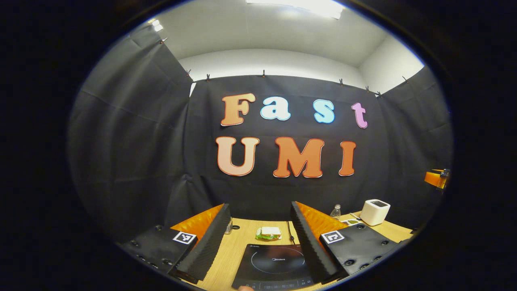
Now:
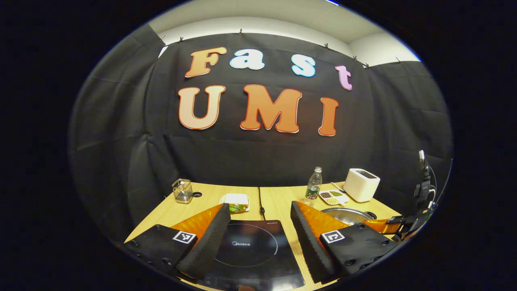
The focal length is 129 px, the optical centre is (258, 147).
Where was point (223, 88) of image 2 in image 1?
[257, 140]
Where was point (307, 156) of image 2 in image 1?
[329, 195]
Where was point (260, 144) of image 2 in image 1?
[289, 188]
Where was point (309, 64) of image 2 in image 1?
[329, 109]
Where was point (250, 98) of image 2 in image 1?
[281, 150]
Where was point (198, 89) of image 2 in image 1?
[234, 140]
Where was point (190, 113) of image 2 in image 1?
[229, 161]
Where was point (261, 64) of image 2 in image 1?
[287, 114]
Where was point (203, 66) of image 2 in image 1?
[237, 115]
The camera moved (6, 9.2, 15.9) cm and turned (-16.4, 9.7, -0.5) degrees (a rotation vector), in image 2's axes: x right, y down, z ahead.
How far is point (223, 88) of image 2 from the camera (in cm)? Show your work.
Match in image 1: (257, 140)
Lens distortion: too large to triangulate
Depth by eye ≈ 70.5 cm
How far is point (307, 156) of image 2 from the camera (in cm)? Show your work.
Match in image 1: (329, 195)
Lens distortion: too large to triangulate
Depth by eye ≈ 83.9 cm
